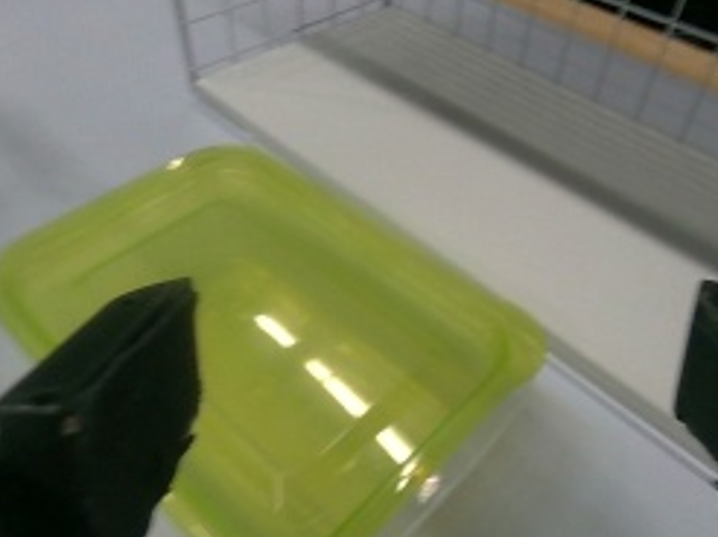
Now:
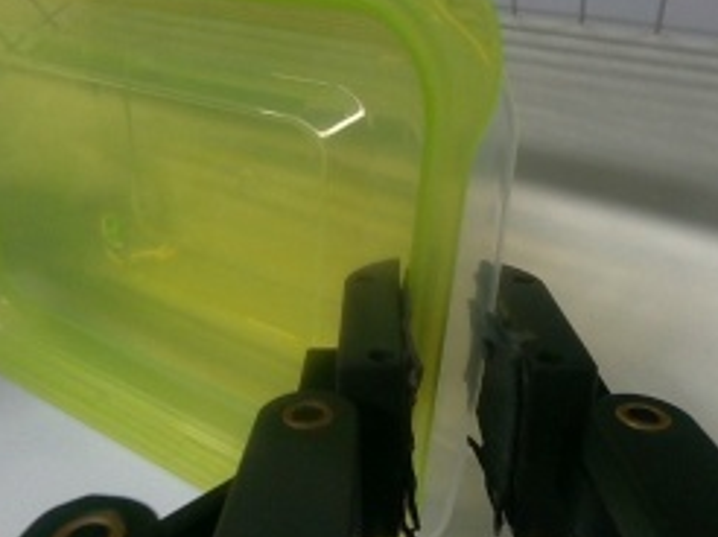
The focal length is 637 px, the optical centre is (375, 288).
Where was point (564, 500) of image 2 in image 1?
on the gripper
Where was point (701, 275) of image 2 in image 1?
out of view
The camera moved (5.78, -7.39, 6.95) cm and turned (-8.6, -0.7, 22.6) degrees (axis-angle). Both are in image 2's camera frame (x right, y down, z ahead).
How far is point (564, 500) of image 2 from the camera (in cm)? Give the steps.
Same point in image 1: it moves with the camera, so can't triangulate
Depth by eye ≈ 7.9 cm
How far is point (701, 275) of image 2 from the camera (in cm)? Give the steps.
Same point in image 1: out of view, so can't triangulate
Depth by eye ≈ 16.3 cm
